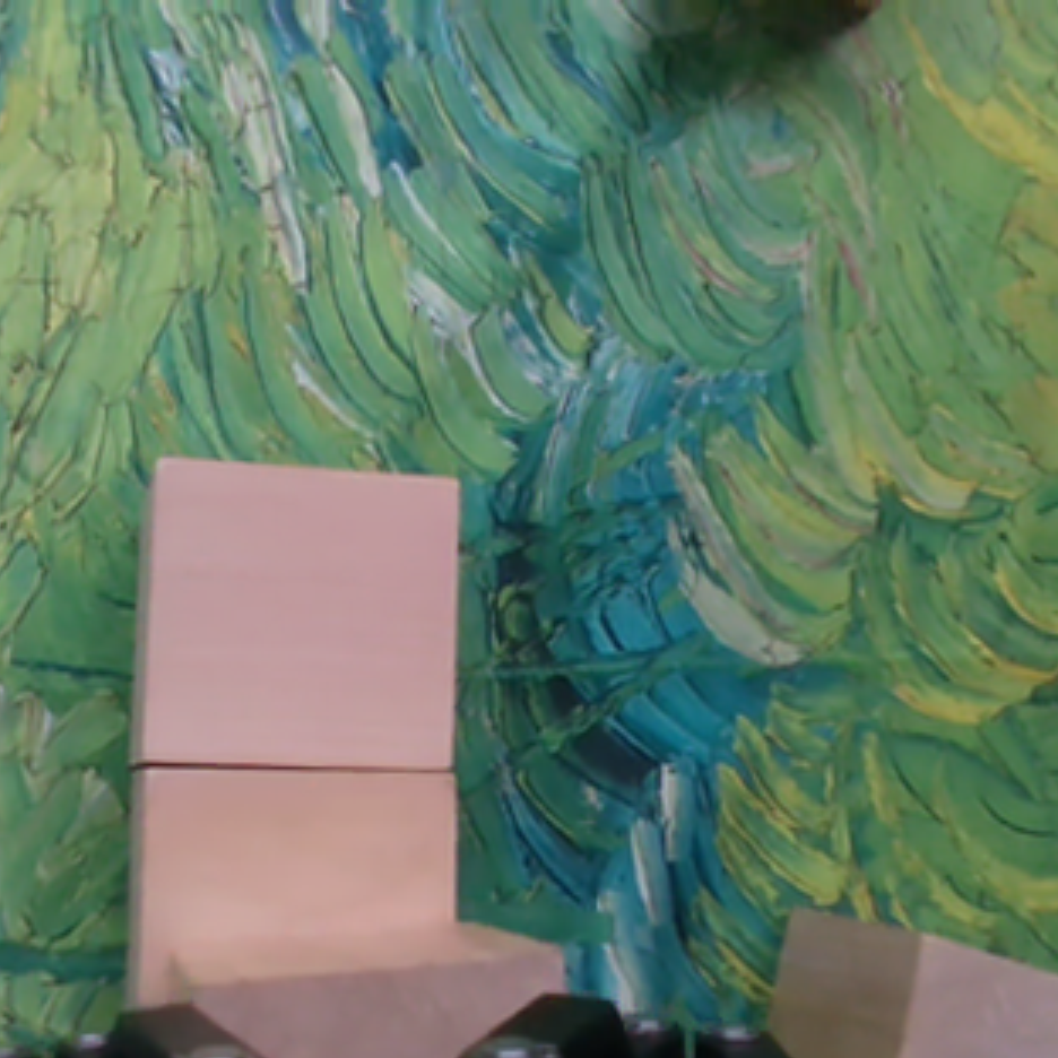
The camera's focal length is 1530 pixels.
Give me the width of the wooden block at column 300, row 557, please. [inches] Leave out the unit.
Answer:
2.4
